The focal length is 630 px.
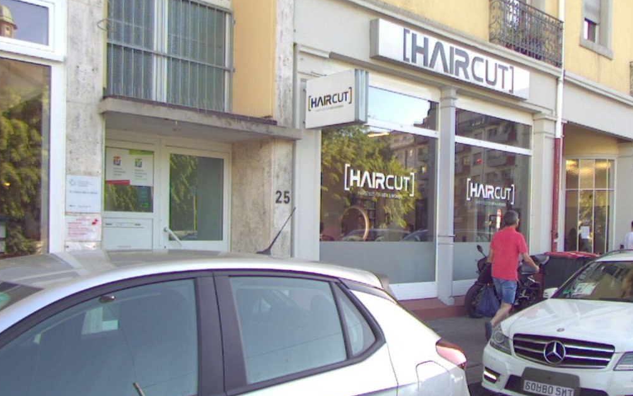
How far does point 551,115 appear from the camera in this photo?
12.3 metres

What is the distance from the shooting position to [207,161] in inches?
349

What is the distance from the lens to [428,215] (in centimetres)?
1002

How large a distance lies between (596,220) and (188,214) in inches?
491

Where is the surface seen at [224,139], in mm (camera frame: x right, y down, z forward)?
(-1231, -738, 8298)

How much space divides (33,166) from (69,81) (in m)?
1.28

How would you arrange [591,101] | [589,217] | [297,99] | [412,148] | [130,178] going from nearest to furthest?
[130,178], [297,99], [412,148], [591,101], [589,217]

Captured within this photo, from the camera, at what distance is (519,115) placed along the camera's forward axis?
11938 mm

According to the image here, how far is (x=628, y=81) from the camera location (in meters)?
14.6

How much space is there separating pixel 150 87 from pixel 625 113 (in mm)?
11363

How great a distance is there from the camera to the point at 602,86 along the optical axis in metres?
13.5

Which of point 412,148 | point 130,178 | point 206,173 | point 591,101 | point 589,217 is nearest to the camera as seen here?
point 130,178

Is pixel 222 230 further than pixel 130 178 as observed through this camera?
Yes

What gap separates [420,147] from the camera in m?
10.4

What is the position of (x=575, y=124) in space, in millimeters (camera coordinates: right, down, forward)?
(6392, -1734, 15721)

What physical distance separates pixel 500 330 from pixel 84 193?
419 cm

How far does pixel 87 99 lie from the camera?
617 cm

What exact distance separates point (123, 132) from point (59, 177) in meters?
1.46

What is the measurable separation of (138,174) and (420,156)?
4775mm

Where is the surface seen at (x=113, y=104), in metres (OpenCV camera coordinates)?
(-1.99, -0.88, 6.14)

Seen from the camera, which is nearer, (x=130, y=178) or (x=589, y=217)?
(x=130, y=178)

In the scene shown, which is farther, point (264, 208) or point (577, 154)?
point (577, 154)

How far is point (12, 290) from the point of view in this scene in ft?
6.17
